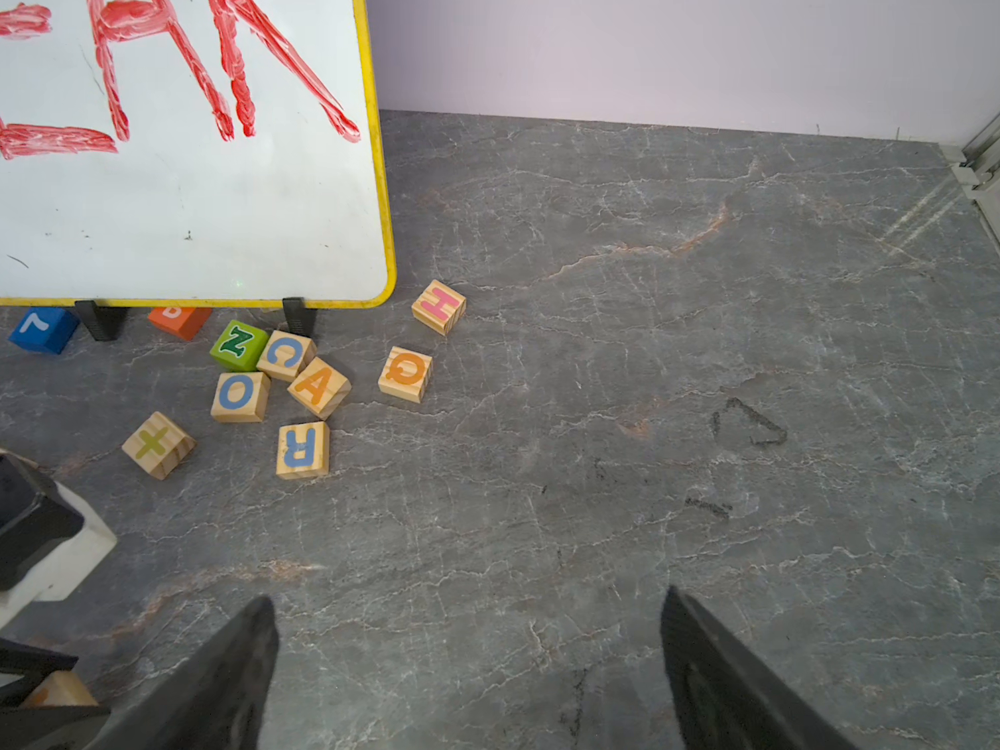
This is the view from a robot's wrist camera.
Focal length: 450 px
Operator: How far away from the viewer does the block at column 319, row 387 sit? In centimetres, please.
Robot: roughly 30.8cm
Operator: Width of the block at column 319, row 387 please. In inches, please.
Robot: roughly 1.4in
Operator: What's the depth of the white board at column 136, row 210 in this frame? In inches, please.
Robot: roughly 11.5in
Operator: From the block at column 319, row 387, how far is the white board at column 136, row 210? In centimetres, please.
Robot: roughly 15.9cm
